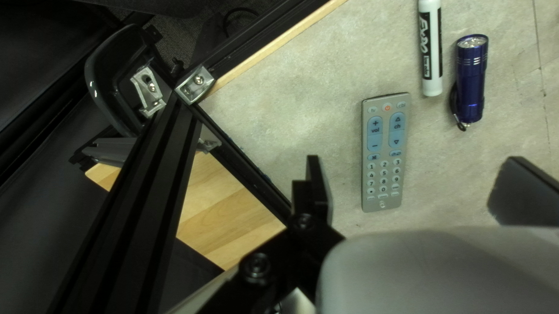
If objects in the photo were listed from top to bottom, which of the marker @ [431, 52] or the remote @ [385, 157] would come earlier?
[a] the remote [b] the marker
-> [b]
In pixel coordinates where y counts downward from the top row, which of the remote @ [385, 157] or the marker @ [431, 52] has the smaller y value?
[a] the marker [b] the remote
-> [a]
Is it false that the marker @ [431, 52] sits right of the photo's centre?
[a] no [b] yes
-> [a]
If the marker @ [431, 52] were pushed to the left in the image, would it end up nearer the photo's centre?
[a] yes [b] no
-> [a]
